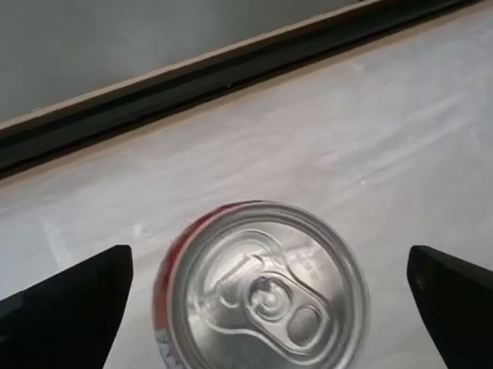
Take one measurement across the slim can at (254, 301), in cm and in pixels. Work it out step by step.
Physical size ≈ 5.9 cm
Edge pixels: (153, 301), (367, 301)
Size in pixels = 367 − 153 = 214 px
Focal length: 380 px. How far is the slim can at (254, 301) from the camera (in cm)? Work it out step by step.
Distance = focal length × physical size / size in pixels = 380 × 5.9 / 214 = 10.5 cm
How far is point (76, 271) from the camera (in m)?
0.085
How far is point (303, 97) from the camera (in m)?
0.267
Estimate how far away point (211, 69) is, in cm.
25.0
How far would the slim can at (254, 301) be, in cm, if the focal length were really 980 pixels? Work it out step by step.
Distance = focal length × physical size / size in pixels = 980 × 5.9 / 214 = 27.0 cm
